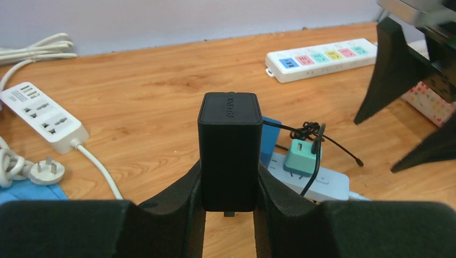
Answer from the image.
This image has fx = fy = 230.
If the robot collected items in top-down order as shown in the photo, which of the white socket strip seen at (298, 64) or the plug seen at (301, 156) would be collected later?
The plug

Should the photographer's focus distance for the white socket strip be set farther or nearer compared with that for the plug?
Farther

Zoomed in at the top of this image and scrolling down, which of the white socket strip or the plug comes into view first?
The white socket strip

